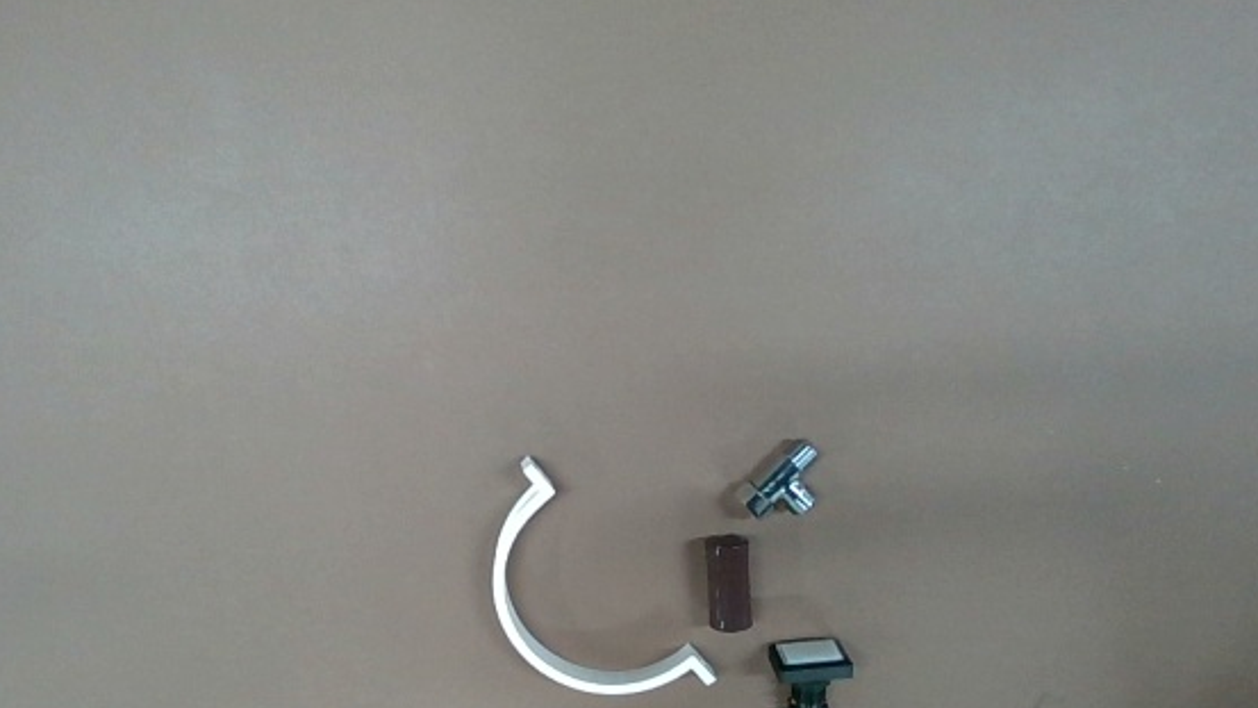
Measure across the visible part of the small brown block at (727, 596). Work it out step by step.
Physical size ≈ 6.6 cm
Endpoints: (725, 535), (729, 630)
Size in the image = √((729 − 725)² + (630 − 535)²) = 95 px
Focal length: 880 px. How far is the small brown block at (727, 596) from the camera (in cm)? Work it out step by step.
Distance = focal length × physical size ÷ size in the image = 880 × 6.6 ÷ 95 = 61.1 cm
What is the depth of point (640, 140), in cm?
55.3
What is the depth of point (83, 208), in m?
0.561
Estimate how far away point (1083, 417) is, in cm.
59.1
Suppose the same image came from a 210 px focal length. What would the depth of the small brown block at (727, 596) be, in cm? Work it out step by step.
Distance = focal length × physical size ÷ size in the image = 210 × 6.6 ÷ 95 = 14.6 cm
